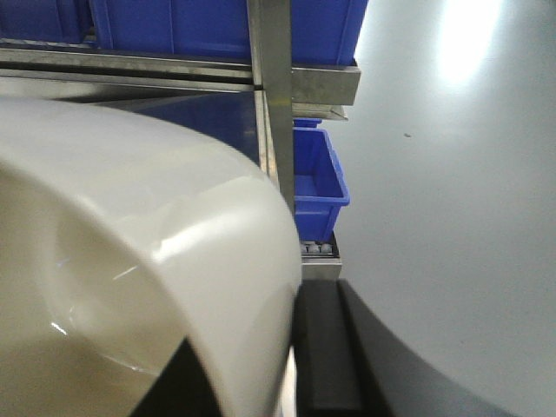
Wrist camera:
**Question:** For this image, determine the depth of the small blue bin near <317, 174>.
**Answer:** 1.41 metres

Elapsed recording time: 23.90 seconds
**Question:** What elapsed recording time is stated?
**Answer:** The stated elapsed recording time is 23.90 seconds.

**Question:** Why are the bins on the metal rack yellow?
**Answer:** The bins on the metal rack are blue, not yellow.

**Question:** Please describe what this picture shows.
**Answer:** The picture shows a glossy, rounded white object and a blurred black gripper part in the foreground, with blue bins on a metal rack beside a smooth grey floor.

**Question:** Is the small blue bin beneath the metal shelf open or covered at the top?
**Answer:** Open at the top

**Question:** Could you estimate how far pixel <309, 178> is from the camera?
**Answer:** 1.50 metres

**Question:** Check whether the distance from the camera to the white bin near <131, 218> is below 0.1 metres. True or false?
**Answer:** true

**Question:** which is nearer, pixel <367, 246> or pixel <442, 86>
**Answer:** pixel <367, 246>

